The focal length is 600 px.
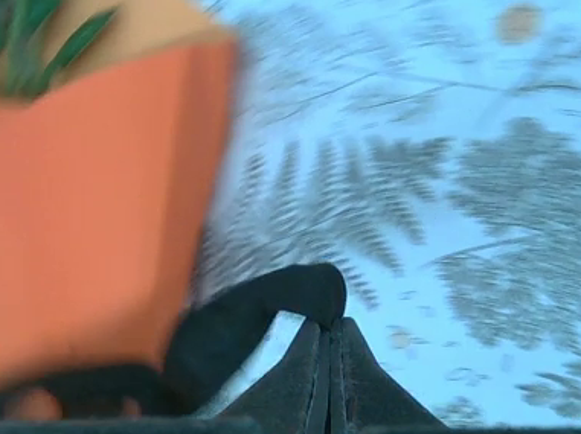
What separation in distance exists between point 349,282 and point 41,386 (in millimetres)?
148

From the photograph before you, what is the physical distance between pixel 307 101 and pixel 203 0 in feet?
0.316

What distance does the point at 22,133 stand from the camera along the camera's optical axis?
316mm

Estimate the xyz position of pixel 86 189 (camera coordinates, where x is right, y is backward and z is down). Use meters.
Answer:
(-0.098, -0.298, -0.013)

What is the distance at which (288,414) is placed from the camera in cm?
8.4

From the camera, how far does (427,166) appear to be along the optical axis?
0.944 feet

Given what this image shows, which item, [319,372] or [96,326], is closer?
[319,372]

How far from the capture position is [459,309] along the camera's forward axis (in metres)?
0.267

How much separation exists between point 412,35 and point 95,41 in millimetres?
194

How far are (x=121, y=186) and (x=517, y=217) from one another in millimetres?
185

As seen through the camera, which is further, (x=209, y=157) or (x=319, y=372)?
(x=209, y=157)

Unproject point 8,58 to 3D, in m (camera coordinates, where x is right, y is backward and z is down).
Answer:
(-0.175, -0.394, -0.098)

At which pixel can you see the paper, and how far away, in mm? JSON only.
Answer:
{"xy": [34, 227], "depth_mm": 307}

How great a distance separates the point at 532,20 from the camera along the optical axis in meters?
0.284

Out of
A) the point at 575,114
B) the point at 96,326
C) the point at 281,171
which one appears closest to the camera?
the point at 575,114

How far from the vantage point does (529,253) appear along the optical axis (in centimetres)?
26.0

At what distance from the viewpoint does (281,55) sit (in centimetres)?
33.3

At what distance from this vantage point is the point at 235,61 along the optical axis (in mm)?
343
